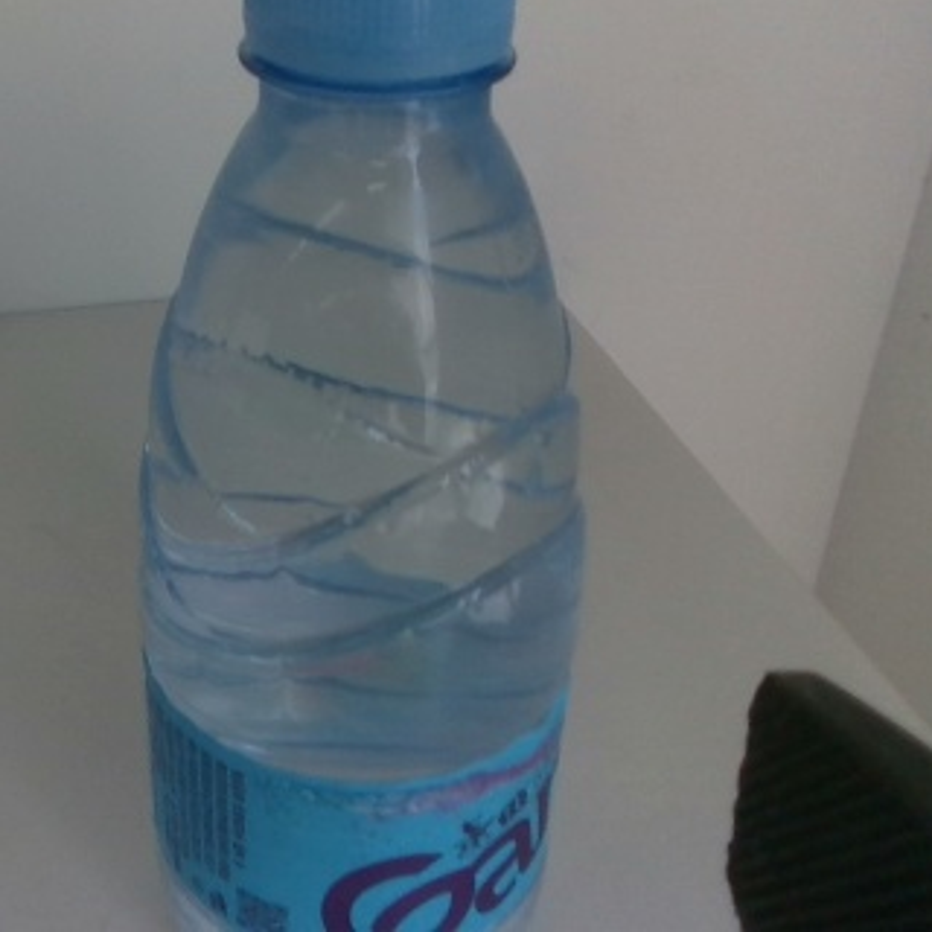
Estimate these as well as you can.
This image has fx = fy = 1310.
**Question:** distance from camera to the bottle at (362, 569)? Round it.
**Answer:** 7 inches.

